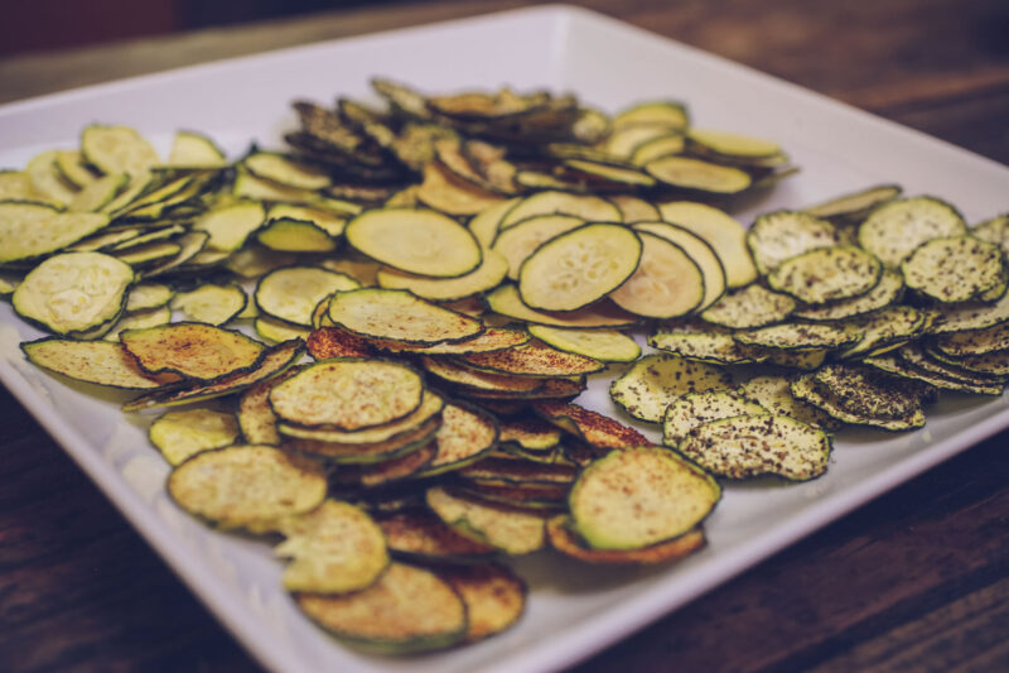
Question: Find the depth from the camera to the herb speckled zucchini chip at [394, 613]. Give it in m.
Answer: 0.321 m.

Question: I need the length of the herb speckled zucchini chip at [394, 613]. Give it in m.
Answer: 0.043 m.

